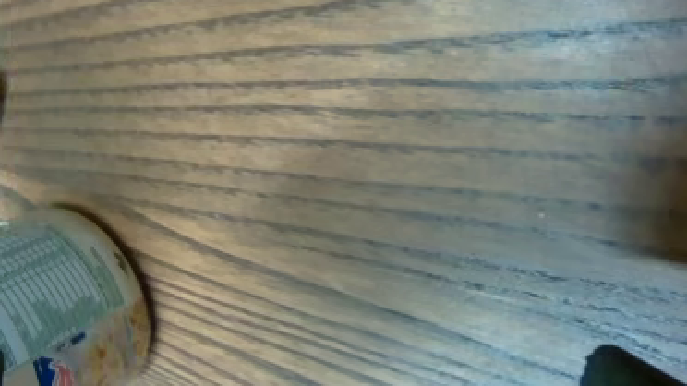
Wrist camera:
So how far away from us is the point at 519,56 in this picture (cm)? Return JSON.
Answer: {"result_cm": 11.4}
In this picture, how far from the camera is the point at 490,194 (cm)? Return JSON.
Answer: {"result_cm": 12.5}
Compared with the point at 34,109, is the point at 449,263 farther from the camera? Return JSON.
Answer: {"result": false}
Could you figure out which of the point at 543,176 and the point at 13,84 is farther away? Return JSON.
Answer: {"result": "point at 13,84"}
How far is it from the point at 543,176 over to the point at 34,109 (cm)? Return JSON.
Answer: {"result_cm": 16.1}
Checking: how far is the point at 13,84 from the point at 276,48 (cm)? Return JSON.
Answer: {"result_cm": 11.0}
What's the range from the camera to the point at 276,48 (cm)? Return JSON.
Answer: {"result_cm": 13.9}
